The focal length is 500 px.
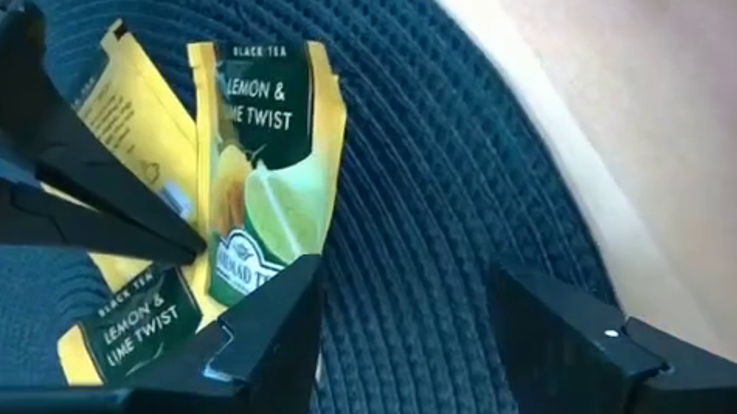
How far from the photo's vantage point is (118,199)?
139mm

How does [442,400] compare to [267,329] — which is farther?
[442,400]

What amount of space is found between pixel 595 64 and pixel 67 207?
0.425 feet

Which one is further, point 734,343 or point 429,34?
point 429,34

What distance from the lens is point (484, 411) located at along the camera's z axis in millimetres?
113

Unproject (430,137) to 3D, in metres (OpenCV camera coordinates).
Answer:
(0.014, -0.016, 0.117)

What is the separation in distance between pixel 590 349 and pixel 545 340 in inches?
0.51

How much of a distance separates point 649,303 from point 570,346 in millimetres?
33

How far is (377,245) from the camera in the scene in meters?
0.13

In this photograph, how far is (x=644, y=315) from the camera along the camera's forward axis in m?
0.10

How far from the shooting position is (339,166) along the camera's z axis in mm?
130

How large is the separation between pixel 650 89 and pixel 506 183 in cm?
3.3

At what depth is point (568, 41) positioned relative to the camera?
102 mm

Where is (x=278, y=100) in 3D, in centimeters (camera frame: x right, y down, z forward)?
(-2.4, -2.9, 13.6)

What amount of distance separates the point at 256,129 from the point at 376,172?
3.9 cm

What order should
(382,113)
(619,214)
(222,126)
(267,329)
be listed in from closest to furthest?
(267,329), (619,214), (382,113), (222,126)

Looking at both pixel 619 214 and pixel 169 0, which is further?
pixel 169 0

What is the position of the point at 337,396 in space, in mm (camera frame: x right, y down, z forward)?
(-8, 50, 134)

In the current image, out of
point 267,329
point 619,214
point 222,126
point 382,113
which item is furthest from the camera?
point 222,126

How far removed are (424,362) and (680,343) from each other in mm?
62

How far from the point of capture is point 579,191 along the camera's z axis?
10.2 centimetres

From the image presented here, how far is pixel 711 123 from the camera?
0.297 feet

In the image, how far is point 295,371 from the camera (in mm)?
82
